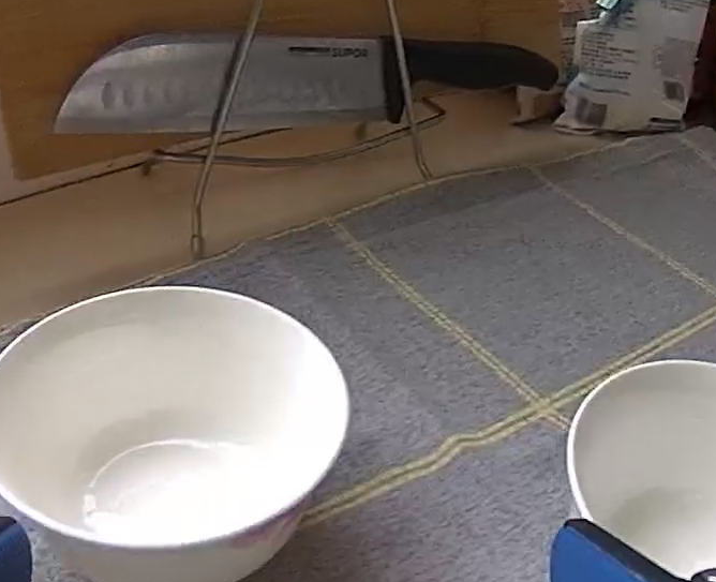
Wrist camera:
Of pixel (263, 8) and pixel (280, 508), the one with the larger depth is pixel (263, 8).
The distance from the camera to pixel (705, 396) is 261 millimetres.
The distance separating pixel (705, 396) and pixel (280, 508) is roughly 157 millimetres.
